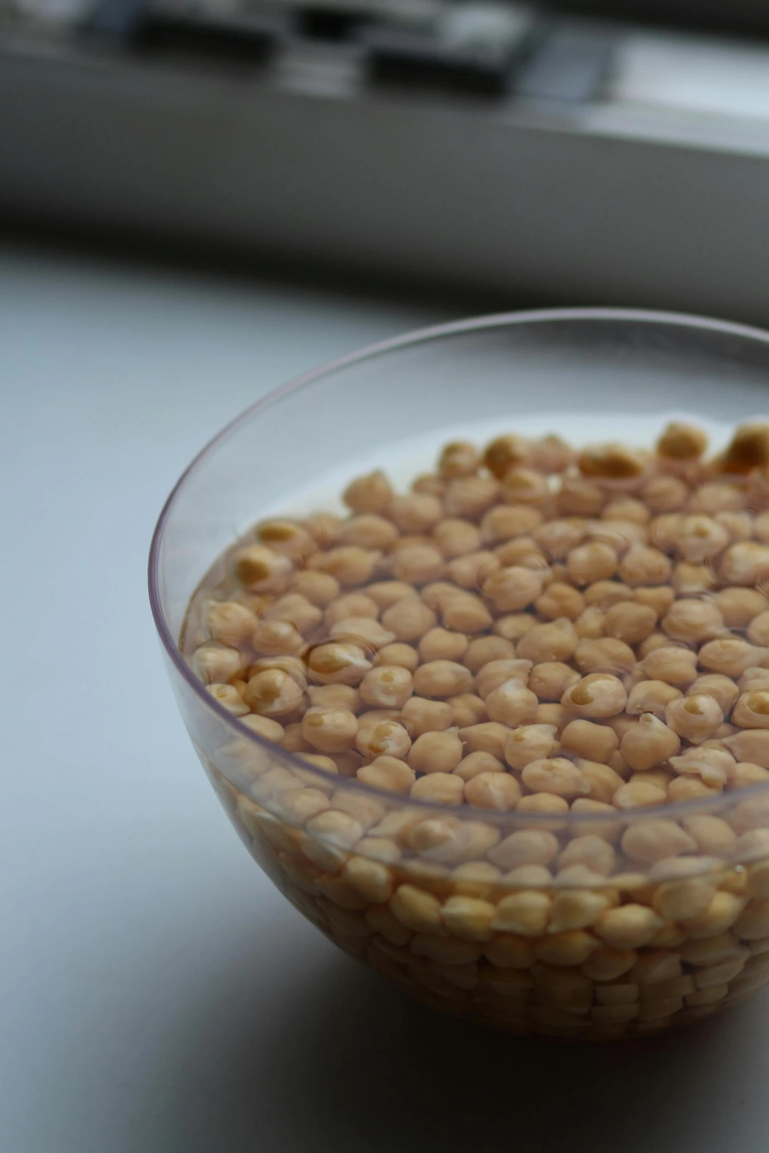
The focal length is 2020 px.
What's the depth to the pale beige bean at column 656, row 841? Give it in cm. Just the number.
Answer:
37.2
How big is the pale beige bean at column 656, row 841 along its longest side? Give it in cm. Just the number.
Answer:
1.3
